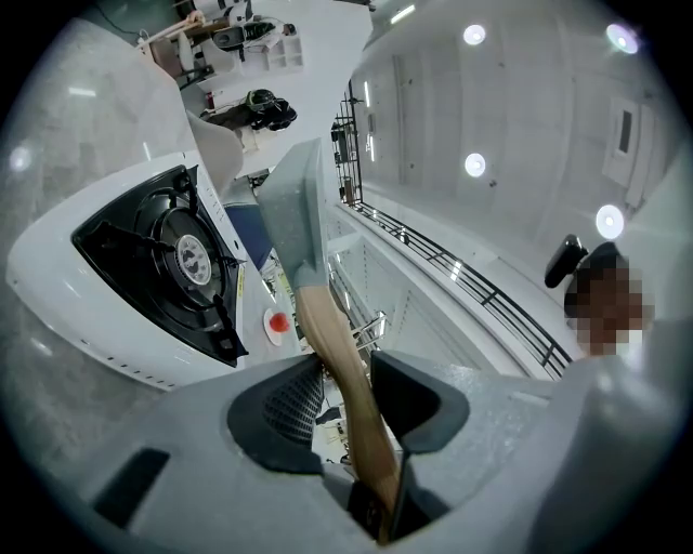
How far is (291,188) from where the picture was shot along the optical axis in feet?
0.259

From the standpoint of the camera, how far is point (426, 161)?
156.08 inches

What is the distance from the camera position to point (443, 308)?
5.926 ft

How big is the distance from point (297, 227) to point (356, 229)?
3.657 metres

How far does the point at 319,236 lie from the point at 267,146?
12.307 feet

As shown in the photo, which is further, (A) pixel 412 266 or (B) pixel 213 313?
(A) pixel 412 266

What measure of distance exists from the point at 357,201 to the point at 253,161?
3654 mm

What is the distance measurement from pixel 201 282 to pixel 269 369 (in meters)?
0.149

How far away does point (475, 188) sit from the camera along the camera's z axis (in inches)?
120.58

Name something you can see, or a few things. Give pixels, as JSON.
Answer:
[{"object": "burner", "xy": [183, 263]}]

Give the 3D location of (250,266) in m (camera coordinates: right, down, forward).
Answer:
(-0.340, -0.021, 0.532)

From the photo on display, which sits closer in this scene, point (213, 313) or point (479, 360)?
point (213, 313)

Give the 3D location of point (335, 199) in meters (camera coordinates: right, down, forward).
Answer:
(-0.375, -2.431, 5.145)

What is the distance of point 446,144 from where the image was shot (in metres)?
3.130

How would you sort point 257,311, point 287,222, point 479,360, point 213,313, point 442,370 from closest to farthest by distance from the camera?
point 442,370
point 287,222
point 213,313
point 257,311
point 479,360

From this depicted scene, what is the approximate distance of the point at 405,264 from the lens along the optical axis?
8.245 ft

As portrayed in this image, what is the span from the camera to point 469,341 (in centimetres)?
147.7

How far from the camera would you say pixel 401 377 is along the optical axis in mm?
71
